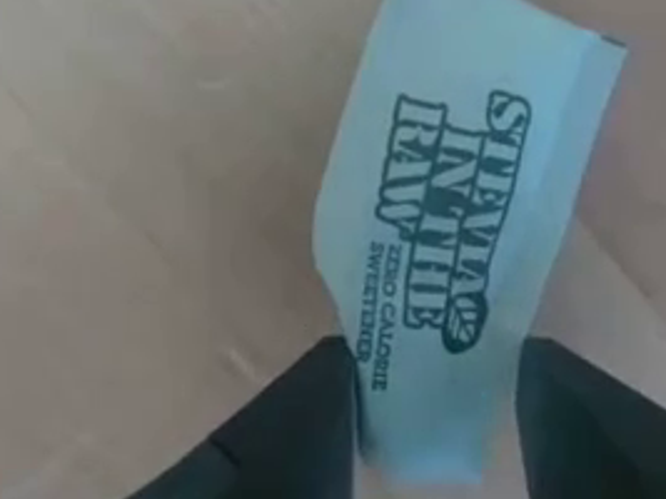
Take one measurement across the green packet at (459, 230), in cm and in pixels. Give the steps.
Actual size ~ 2.9 cm
Edge pixels: (323, 184), (553, 262)
Size in the image = sqrt((553 - 323)**2 + (262 - 184)**2) = 243 px
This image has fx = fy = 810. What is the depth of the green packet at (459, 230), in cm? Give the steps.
Distance from the camera = focal length * actual size / size in the image = 810 * 2.9 / 243 = 9.7 cm
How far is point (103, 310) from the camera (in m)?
0.11
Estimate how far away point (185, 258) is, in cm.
11.0
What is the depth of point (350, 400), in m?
0.09
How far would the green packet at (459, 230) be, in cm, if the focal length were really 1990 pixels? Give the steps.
Distance from the camera = focal length * actual size / size in the image = 1990 * 2.9 / 243 = 23.7 cm
